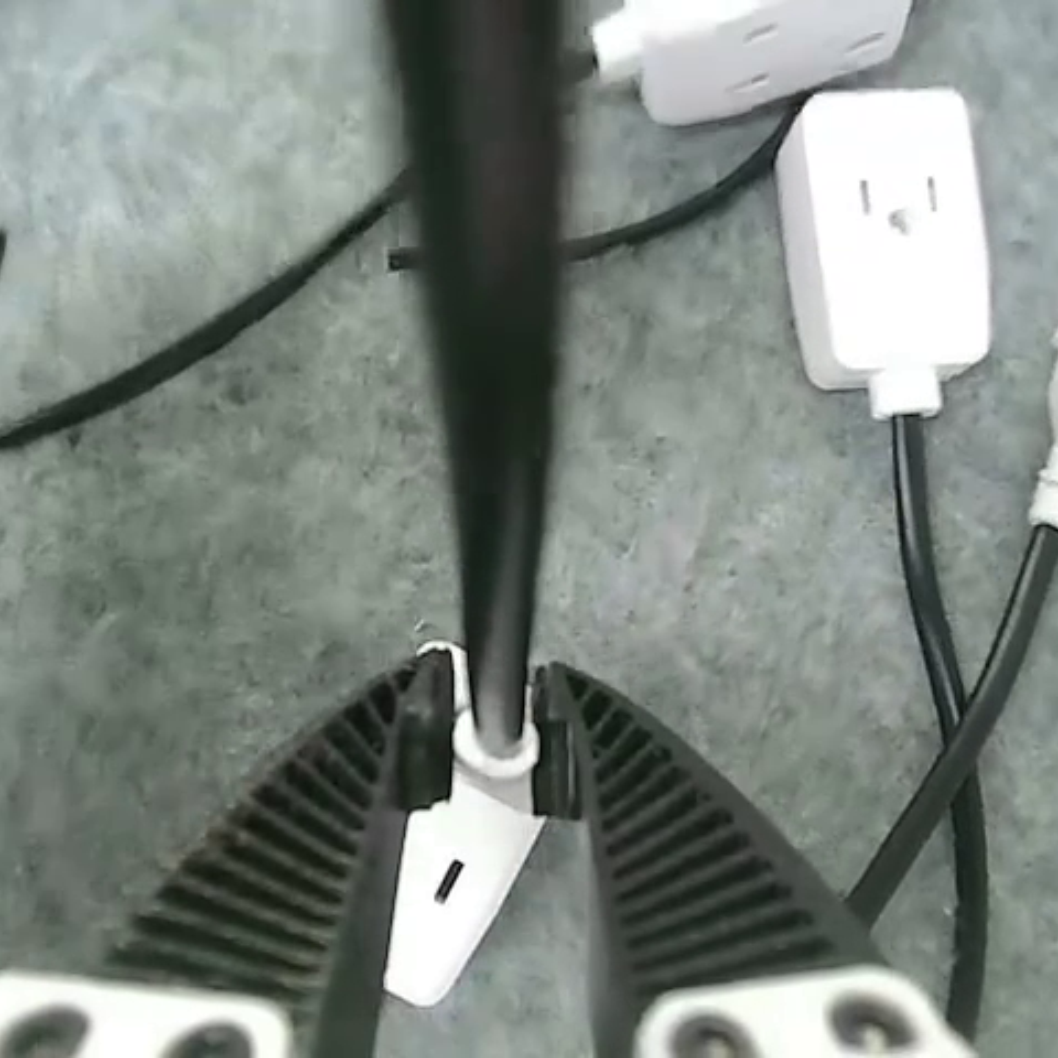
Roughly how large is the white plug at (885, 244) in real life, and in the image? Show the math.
Actual span ≈ 6.2 cm
Opposite edges: (868, 90), (904, 412)
Span in pixels = sqrt((904 - 868)^2 + (412 - 90)^2) = 324 px
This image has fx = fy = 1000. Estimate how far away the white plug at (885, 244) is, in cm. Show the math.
Depth = focal length * actual span / span in pixels = 1000 * 6.2 / 324 = 19.1 cm
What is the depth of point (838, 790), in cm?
18.5
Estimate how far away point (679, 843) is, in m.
0.097
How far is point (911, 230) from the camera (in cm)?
18.8
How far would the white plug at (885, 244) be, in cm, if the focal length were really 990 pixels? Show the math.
Depth = focal length * actual span / span in pixels = 990 * 6.2 / 324 = 18.9 cm
